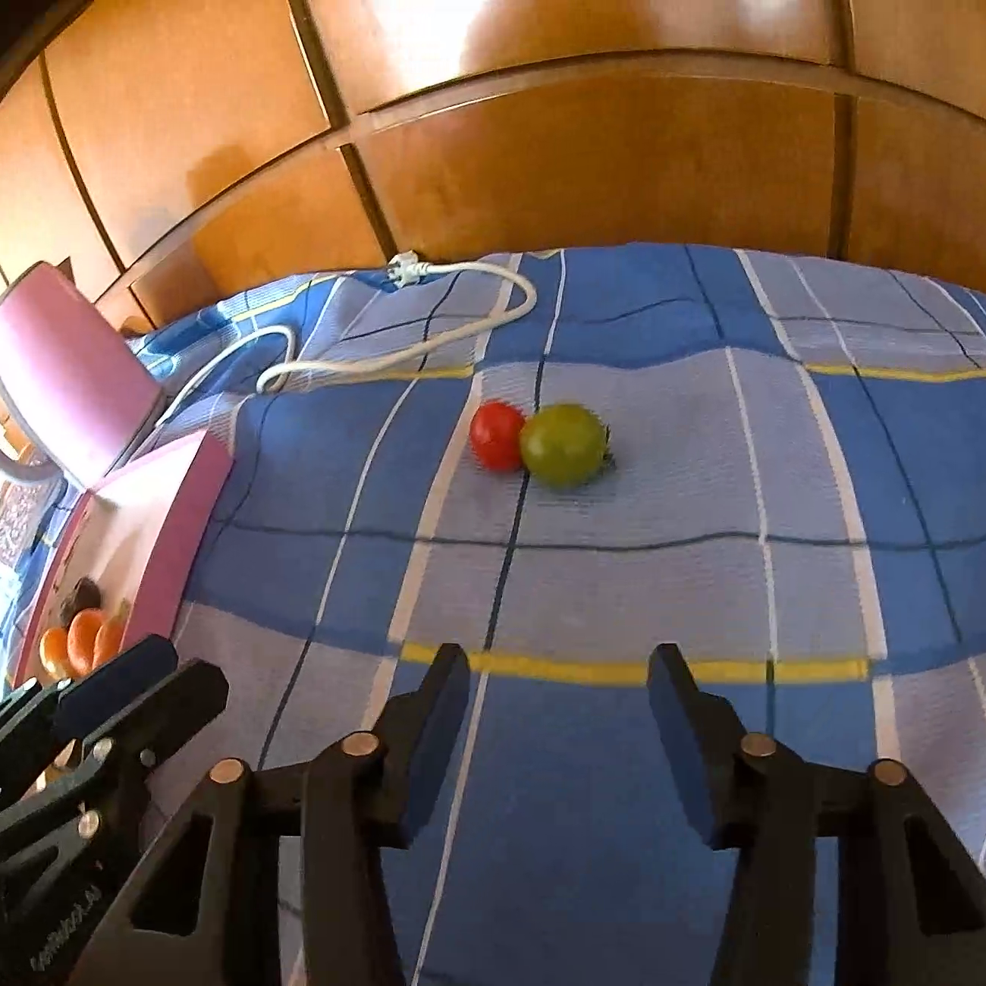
Can I get the width of the green round fruit?
a: 56 mm
b: 34 mm

b

At what distance from the camera does the red tomato appear?
a: 186 mm
b: 115 mm
c: 300 mm

a

how far away is the red tomato at (497, 422) from the green round fruit at (565, 440)
a: 32 mm
b: 61 mm

a

